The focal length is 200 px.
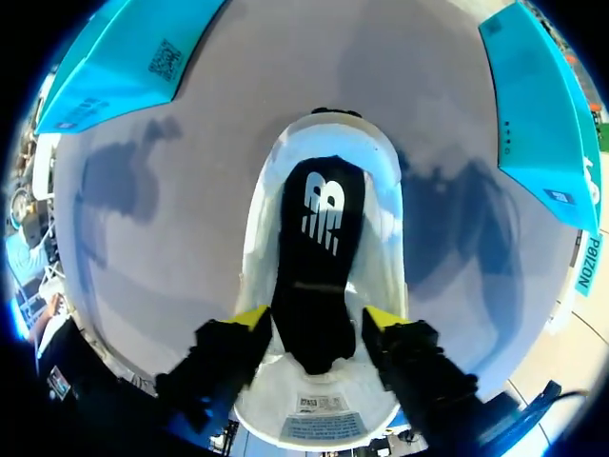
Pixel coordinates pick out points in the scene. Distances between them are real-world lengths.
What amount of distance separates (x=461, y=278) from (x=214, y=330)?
268 millimetres

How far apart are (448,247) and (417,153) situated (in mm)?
111

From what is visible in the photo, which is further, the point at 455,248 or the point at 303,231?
the point at 455,248

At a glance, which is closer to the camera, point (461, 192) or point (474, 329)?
point (461, 192)

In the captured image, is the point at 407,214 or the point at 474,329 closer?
the point at 407,214

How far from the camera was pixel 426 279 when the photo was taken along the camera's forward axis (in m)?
0.205

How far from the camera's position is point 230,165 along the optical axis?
17.1 centimetres

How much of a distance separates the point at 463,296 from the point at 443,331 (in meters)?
0.062

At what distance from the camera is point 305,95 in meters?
0.156

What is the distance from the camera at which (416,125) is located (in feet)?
0.536

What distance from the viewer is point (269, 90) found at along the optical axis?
0.153 m

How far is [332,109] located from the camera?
160 millimetres

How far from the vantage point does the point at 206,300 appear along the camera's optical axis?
0.679 ft

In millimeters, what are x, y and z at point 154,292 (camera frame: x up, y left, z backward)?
(-84, 232, -206)

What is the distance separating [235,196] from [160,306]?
20.9cm

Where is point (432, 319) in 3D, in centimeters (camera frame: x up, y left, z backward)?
(-11.5, -15.4, -22.1)

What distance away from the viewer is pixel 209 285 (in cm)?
20.2

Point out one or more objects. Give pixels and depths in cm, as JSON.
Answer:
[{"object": "black insole", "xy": [318, 219], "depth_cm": 14.4}]
